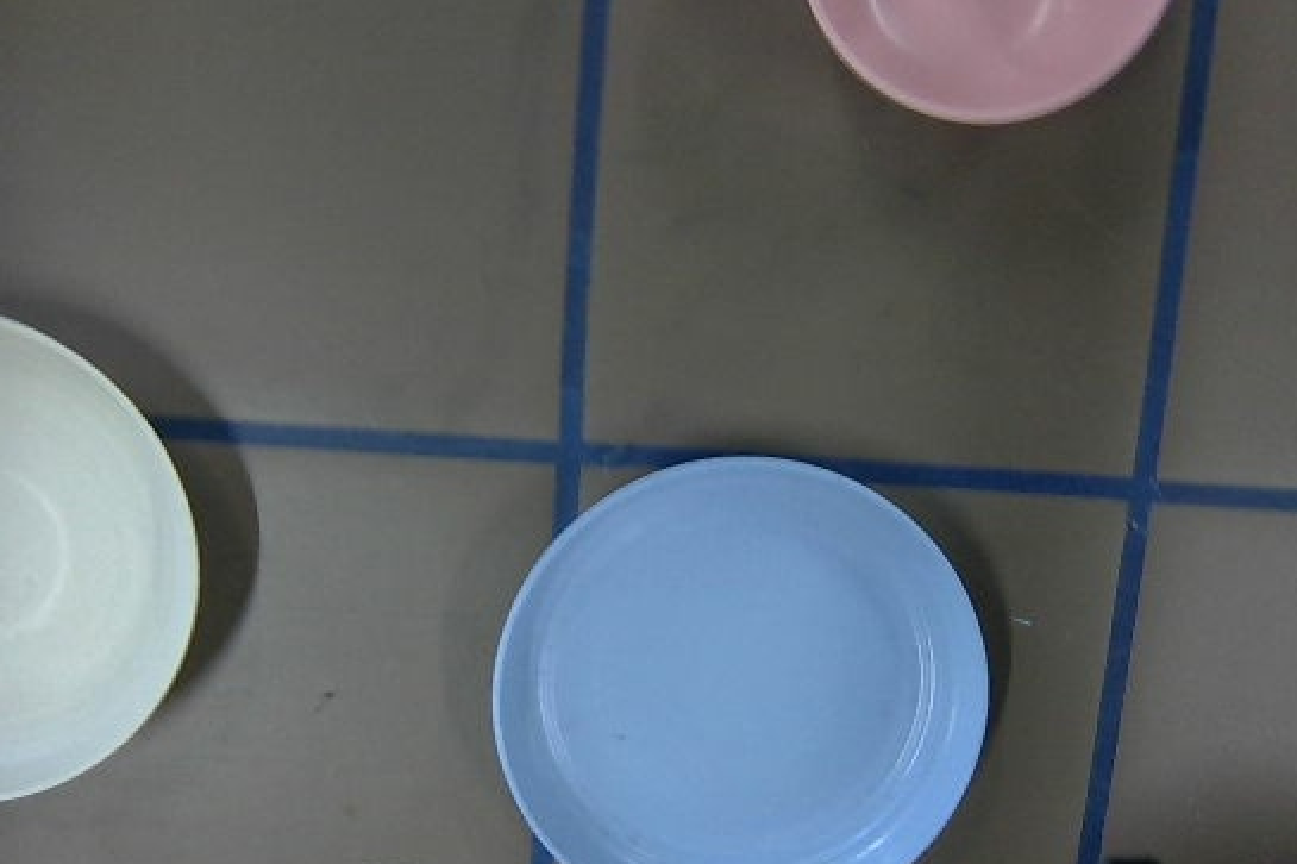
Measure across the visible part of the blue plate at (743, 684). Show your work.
Actual span ~ 20.0 cm
Opposite edges: (572, 527), (907, 862)
Span in pixels = sqrt((907 - 572)**2 + (862 - 527)**2) = 474 px
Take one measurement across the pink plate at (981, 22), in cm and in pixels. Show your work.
Actual span ~ 11.6 cm
Opposite edges: (819, 22), (1157, 22)
Span in pixels = 1157 - 819 = 338 px
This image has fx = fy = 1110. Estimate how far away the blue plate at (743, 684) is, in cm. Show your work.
Distance = focal length * actual span / span in pixels = 1110 * 20.0 / 474 = 46.8 cm
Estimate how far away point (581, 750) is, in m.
0.47
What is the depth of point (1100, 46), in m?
0.40
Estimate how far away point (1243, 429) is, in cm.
45.8
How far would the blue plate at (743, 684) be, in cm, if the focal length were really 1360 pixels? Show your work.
Distance = focal length * actual span / span in pixels = 1360 * 20.0 / 474 = 57.4 cm
